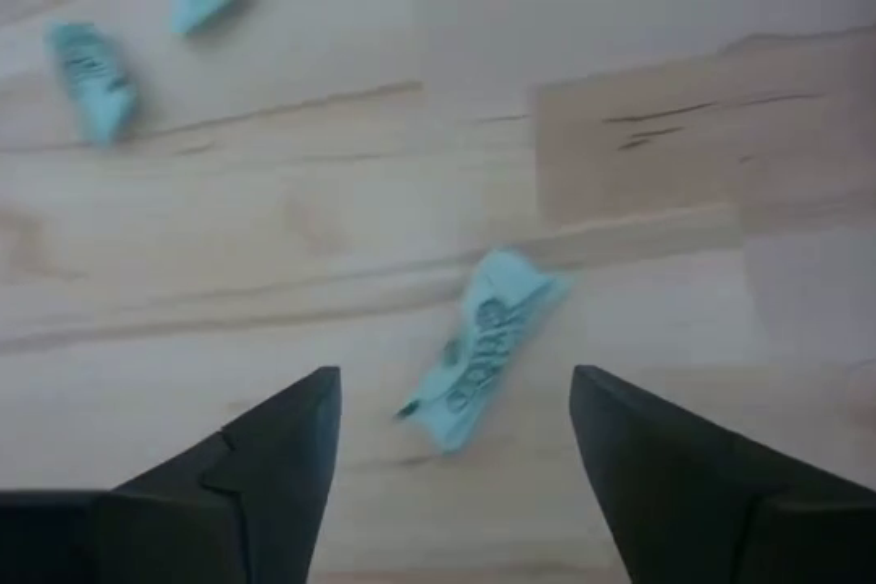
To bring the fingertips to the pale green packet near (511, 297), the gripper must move 18 mm right, 4 mm up and 40 mm forward.
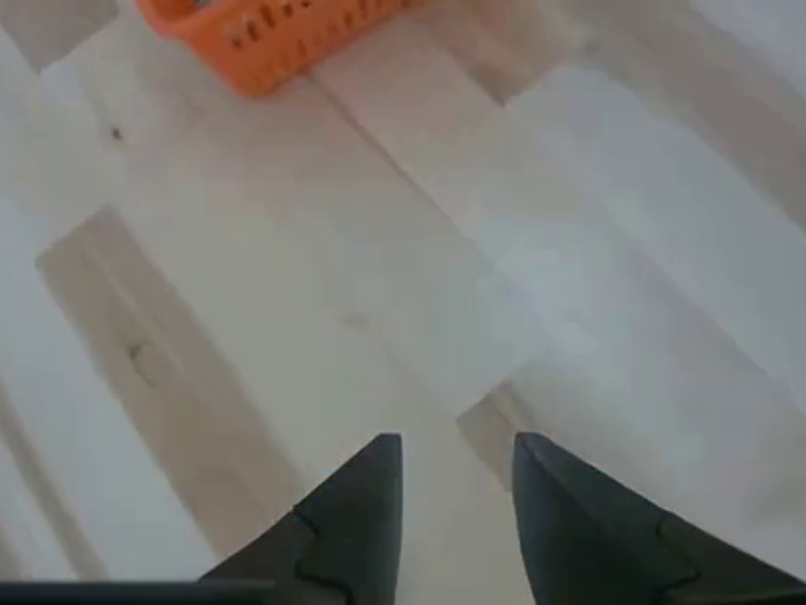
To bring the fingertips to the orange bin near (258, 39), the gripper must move 59 mm left, 81 mm up and 140 mm forward.
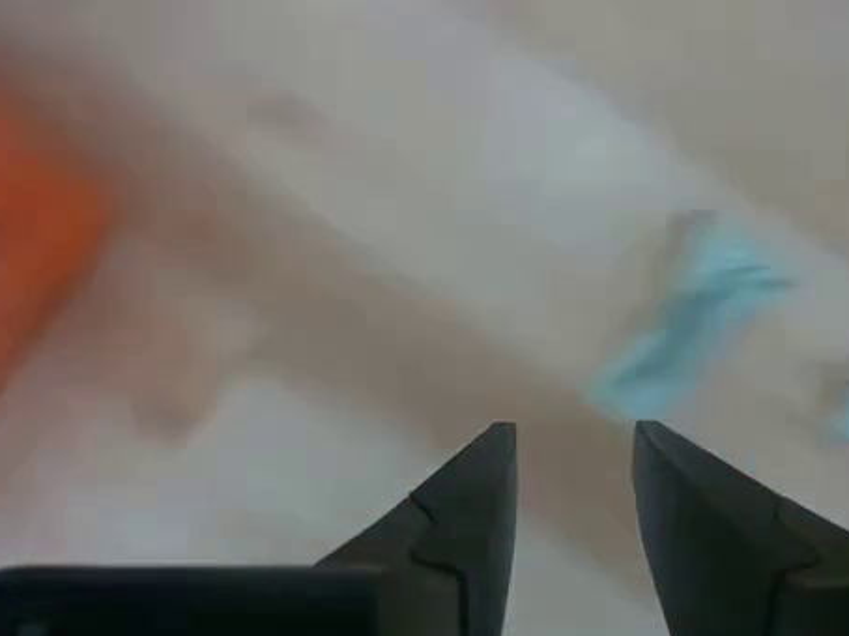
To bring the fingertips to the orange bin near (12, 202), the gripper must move 126 mm left, 37 mm up and 44 mm forward.
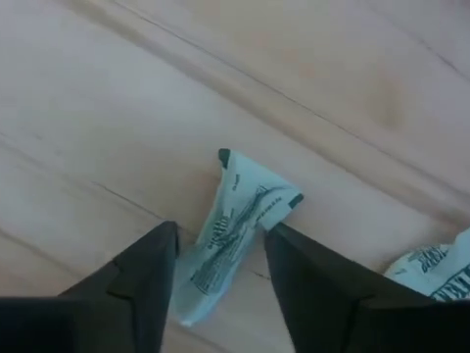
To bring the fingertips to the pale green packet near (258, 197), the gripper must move 11 mm right, 14 mm up and 2 mm back.
